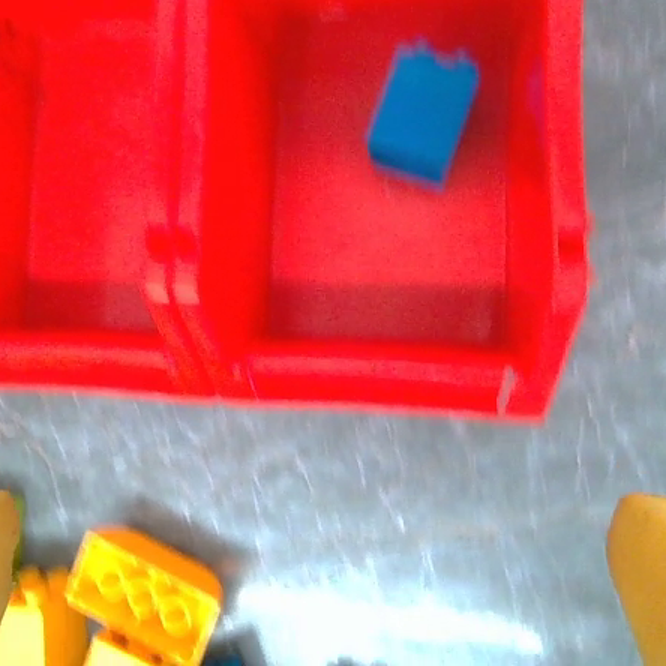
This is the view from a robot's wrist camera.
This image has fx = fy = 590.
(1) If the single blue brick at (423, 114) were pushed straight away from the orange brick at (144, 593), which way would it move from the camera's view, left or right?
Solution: Right.
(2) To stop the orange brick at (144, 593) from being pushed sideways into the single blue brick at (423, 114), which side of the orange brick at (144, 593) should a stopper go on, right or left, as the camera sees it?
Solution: Right.
